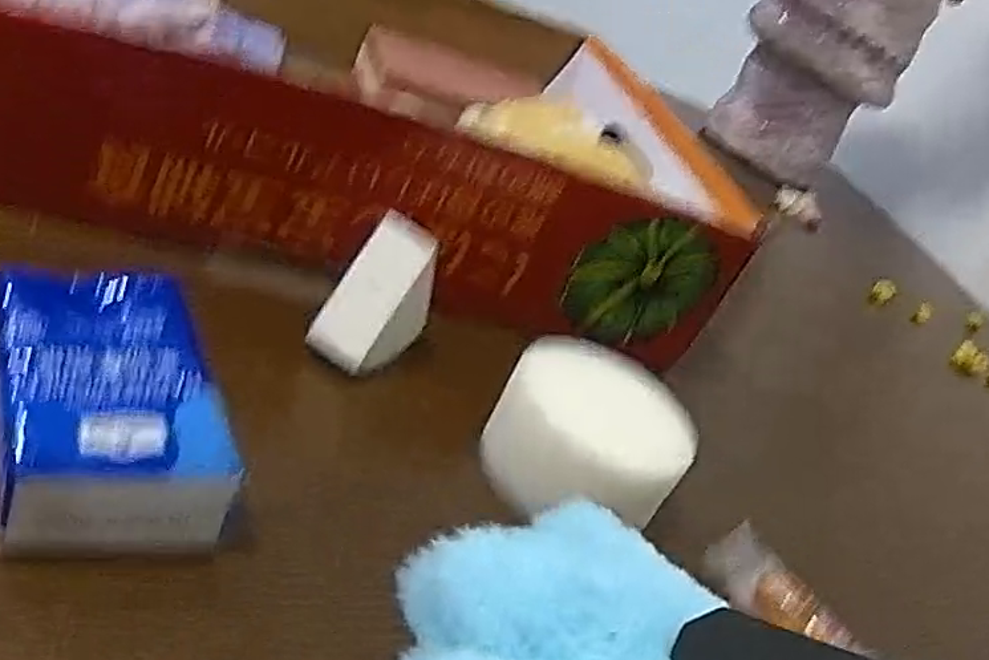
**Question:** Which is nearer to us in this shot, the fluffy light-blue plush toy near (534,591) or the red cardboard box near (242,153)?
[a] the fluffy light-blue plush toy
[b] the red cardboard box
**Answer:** a

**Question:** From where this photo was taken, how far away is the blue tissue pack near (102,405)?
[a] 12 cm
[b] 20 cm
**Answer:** b

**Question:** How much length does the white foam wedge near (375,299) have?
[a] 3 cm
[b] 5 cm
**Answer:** b

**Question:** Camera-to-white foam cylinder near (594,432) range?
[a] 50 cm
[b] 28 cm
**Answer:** b

